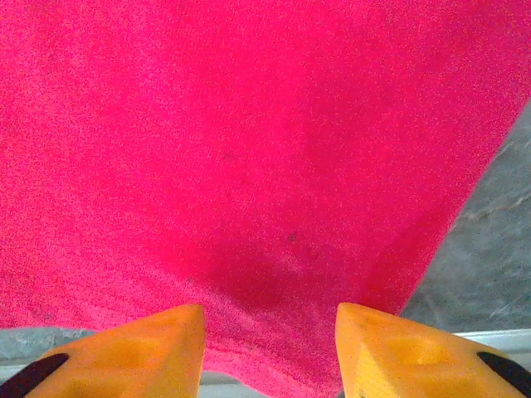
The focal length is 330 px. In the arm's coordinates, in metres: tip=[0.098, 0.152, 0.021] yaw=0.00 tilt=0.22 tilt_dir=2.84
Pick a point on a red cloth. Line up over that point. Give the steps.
Red cloth: pixel (265, 166)
Going straight down, the gripper lands at: (276, 295)
Error right in the image: about -0.003 m
Error up in the image: about 0.042 m
Image right, in the arm's axes = (cos(yaw), sin(yaw)) = (cos(0.00), sin(0.00)) = (1.000, 0.000)
Image up, in the arm's axes = (-sin(yaw), cos(yaw)) = (0.000, 1.000)
Move = error right * image right + error up * image up = -0.003 * (1.000, 0.000) + 0.042 * (0.000, 1.000) = (-0.003, 0.042) m
Goal = tip + move = (0.098, 0.152) + (-0.003, 0.042) = (0.095, 0.194) m
Length of the move = sqrt((-0.003)^2 + 0.042^2) = 0.042 m
Already lined up (within 0.02 m)? 0.042 >= 0.02, so no
